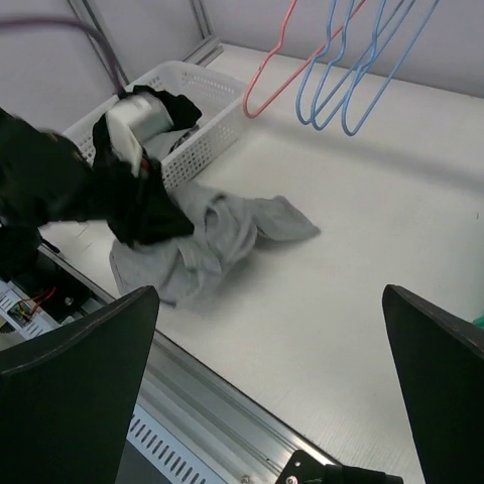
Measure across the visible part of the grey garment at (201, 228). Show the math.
Physical size ≈ 13.9 cm
Opposite edges: (178, 187), (226, 273)
Size in pixels = √((226 − 178)² + (273 − 187)²) = 98 px
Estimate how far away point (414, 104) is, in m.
0.794
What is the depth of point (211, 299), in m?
0.608
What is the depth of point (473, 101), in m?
0.770
